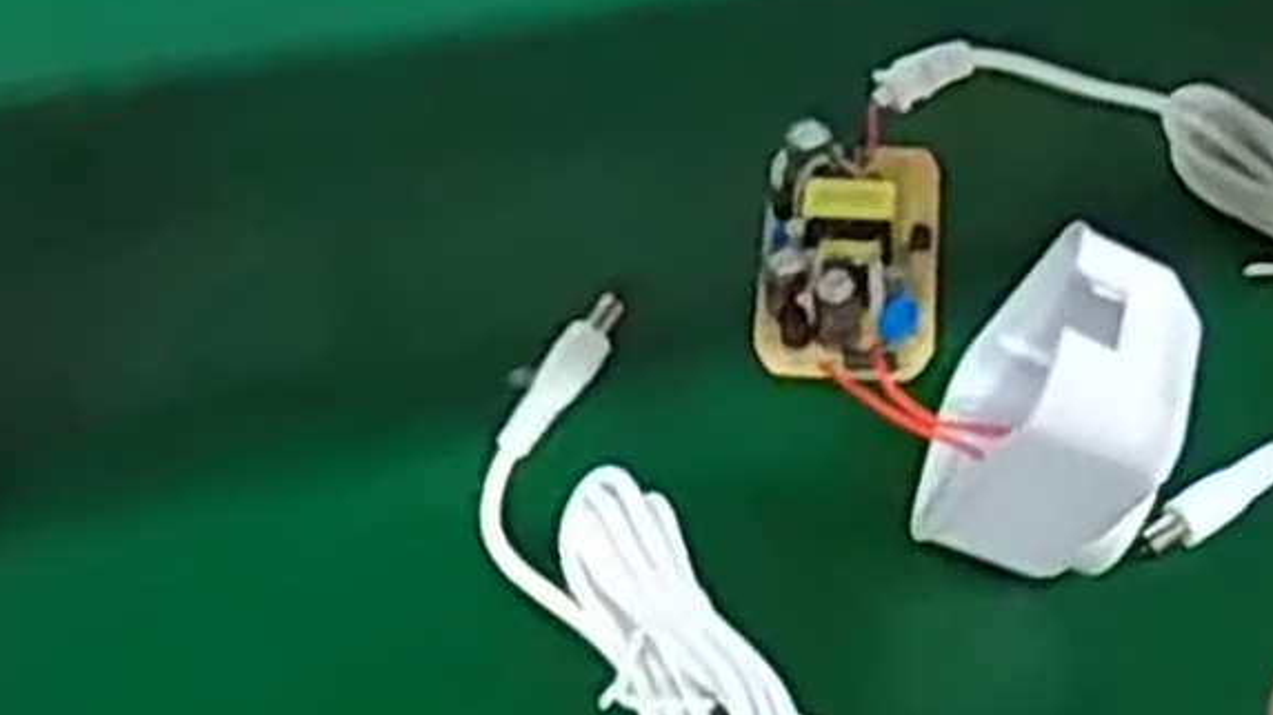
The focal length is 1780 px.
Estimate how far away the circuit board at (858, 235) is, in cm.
38.1
